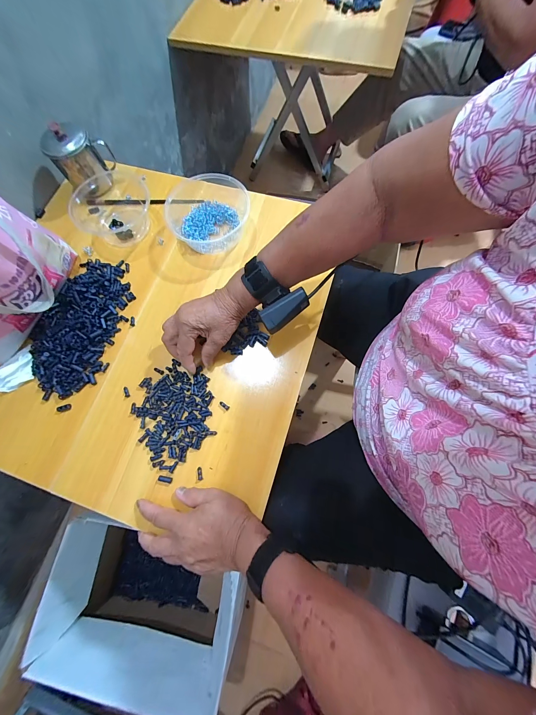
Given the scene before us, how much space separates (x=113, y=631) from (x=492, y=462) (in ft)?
2.798

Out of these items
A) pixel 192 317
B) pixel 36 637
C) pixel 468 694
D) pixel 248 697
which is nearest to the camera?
pixel 468 694

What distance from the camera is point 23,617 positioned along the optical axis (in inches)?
30.53

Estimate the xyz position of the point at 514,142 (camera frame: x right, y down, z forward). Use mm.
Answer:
(156, -136, 161)

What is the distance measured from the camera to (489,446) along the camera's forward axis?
175 millimetres

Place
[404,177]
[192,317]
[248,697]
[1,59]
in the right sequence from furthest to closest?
[248,697]
[1,59]
[192,317]
[404,177]

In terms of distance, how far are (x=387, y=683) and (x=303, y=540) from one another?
18.8 centimetres

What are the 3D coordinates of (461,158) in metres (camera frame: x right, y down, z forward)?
(0.141, -0.146, 0.186)

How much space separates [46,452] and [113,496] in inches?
5.07

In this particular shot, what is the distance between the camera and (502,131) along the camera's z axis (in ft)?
0.537

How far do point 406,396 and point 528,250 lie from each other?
155 mm

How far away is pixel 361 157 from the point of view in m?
1.177

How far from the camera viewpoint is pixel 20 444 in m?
0.386

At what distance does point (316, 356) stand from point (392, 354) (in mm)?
585

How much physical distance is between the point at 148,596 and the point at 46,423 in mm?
674

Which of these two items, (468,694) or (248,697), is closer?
(468,694)

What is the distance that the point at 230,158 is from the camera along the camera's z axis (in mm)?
1066

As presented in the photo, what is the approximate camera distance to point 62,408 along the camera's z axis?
1.294 ft

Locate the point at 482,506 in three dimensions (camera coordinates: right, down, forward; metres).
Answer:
(0.142, 0.099, 0.169)

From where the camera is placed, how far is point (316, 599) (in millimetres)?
220

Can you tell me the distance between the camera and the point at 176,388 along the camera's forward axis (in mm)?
396

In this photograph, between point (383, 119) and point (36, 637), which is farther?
point (383, 119)

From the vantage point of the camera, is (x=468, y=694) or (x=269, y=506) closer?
(x=468, y=694)
